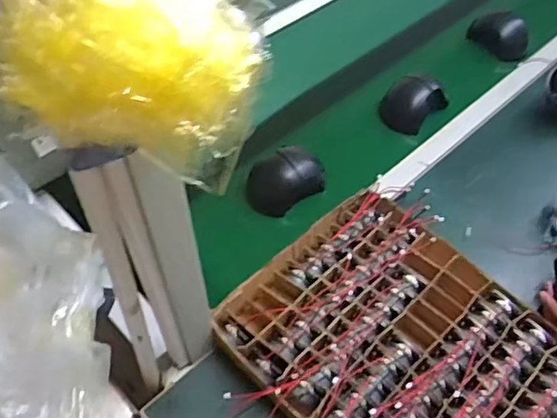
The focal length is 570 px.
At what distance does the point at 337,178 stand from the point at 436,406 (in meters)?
0.715

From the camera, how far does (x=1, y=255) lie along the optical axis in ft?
2.420

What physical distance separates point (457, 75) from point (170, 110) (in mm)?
951

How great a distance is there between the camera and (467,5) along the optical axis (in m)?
1.194

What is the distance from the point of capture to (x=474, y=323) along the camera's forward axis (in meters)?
0.727

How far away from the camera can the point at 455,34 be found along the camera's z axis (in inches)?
46.35

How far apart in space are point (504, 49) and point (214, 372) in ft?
2.780

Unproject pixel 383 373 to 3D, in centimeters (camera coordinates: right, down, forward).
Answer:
(12.6, 19.8, 68.6)

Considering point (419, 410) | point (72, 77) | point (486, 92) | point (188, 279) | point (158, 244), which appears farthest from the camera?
point (486, 92)

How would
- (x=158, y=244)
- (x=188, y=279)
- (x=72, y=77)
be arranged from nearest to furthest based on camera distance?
(x=72, y=77)
(x=158, y=244)
(x=188, y=279)

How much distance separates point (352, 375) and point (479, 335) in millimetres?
174

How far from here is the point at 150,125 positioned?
1.010 feet

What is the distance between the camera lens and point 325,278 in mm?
760

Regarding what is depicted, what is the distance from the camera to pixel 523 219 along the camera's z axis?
35.62 inches

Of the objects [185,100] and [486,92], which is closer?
[185,100]

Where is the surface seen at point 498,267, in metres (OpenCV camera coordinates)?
(0.339, 0.090, 0.861)

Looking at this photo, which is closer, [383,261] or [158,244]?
[158,244]

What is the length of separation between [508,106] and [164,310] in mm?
756

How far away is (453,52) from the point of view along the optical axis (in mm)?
1169

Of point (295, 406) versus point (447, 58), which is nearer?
point (295, 406)

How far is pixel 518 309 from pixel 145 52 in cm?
62.5

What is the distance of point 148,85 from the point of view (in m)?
0.290

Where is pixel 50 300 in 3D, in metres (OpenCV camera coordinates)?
(-0.273, 0.110, 0.708)
